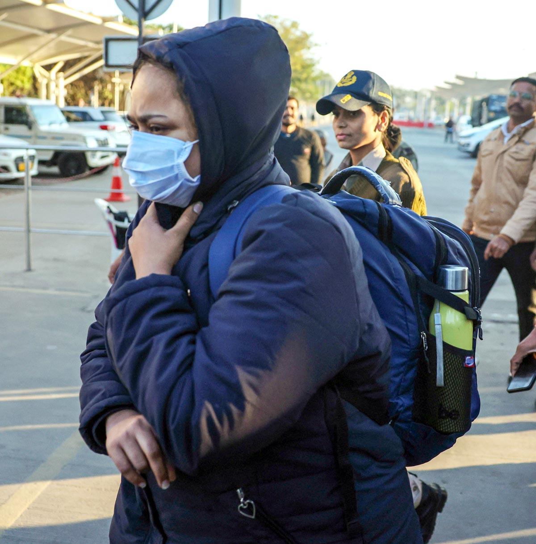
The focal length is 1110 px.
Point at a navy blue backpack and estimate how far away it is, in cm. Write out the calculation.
Pixel: (389, 288)
Opposite edges: (285, 186), (476, 414)
Apparent span = √((476 − 285)² + (414 − 186)²) = 297 px
Actual span ≈ 47.8 cm
Distance = focal length × actual span ÷ apparent span = 1110 × 47.8 ÷ 297 = 178.6 cm
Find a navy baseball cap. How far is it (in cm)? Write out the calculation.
Pixel: (356, 92)
Opposite edges: (316, 103), (387, 85)
Apparent span = √((387 − 316)² + (103 − 85)²) = 73 px
Actual span ≈ 21.7 cm
Distance = focal length × actual span ÷ apparent span = 1110 × 21.7 ÷ 73 = 330.0 cm
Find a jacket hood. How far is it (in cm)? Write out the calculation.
Pixel: (230, 92)
Opposite edges: (218, 20), (243, 179)
Apparent span = √((243 − 218)² + (179 − 20)²) = 161 px
Actual span ≈ 24.2 cm
Distance = focal length × actual span ÷ apparent span = 1110 × 24.2 ÷ 161 = 166.8 cm
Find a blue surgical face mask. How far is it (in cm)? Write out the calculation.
Pixel: (161, 168)
Opposite edges: (132, 133), (189, 202)
Apparent span = √((189 − 132)² + (202 − 133)²) = 89 px
Actual span ≈ 14.2 cm
Distance = focal length × actual span ÷ apparent span = 1110 × 14.2 ÷ 89 = 177.1 cm
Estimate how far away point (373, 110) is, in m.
3.287
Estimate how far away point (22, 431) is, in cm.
369.6
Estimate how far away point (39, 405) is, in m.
3.952
